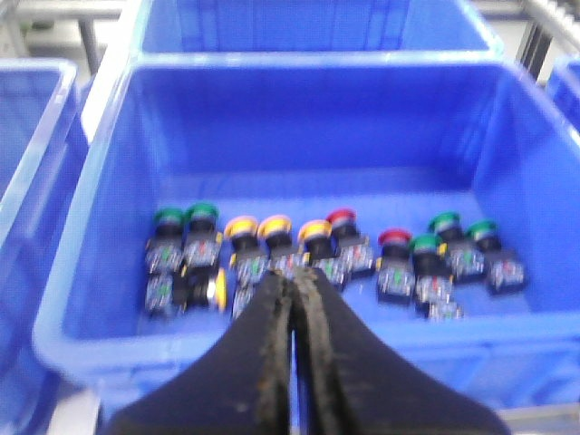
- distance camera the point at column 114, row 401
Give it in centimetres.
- 30.9 cm
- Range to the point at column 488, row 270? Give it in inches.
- 18.2 in
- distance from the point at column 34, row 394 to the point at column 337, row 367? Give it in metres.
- 0.383 m
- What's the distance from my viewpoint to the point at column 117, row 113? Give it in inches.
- 15.9 in
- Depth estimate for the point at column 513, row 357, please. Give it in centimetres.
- 31.2 cm
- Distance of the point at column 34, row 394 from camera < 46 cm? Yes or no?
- Yes
